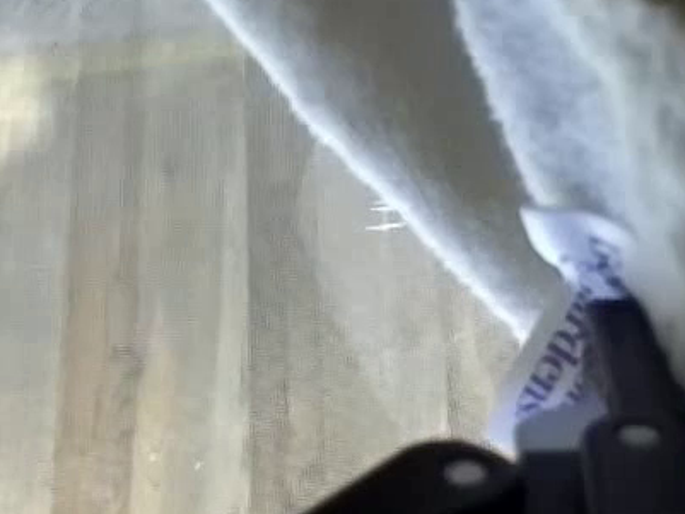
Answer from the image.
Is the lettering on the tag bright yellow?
No, it's purple.
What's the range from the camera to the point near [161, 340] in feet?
6.1ft
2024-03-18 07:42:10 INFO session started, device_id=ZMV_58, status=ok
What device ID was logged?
ZMV_58
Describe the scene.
A blurry close-up shows pale, fuzzy-edged fabric hanging over a surface with wood-like plank stripes. Dark gripper parts reach in from the lower right, next to a white tag with purple lettering. A bright patch shows at the left edge.
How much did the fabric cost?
The photo doesn't show what the fabric cost.
